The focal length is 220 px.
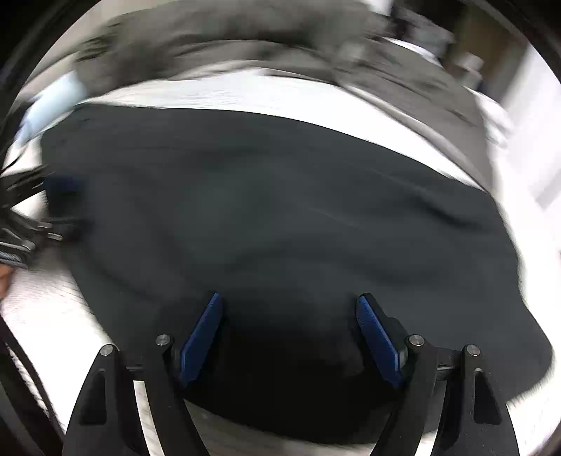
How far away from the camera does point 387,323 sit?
0.082 meters

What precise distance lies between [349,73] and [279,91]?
0.249m

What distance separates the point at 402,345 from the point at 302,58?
724 millimetres

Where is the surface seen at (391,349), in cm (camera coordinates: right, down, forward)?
(3.9, 4.0, 6.7)

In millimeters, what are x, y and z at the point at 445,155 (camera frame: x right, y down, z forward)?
(365, -198, 367)

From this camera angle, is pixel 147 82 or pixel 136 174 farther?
pixel 147 82

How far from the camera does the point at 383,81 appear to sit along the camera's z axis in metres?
0.460

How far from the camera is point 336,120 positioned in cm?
35.6

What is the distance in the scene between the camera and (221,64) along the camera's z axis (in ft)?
1.493

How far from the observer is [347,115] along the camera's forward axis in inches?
15.01

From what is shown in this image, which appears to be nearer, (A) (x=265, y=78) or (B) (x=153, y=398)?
(B) (x=153, y=398)

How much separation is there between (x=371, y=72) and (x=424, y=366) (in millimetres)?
730

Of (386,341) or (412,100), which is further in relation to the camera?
(412,100)

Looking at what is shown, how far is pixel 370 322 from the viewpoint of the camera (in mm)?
91

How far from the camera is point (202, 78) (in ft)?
1.418

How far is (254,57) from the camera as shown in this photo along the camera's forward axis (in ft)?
1.628

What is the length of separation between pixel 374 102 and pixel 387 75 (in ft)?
0.603

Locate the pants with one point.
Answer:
(266, 217)
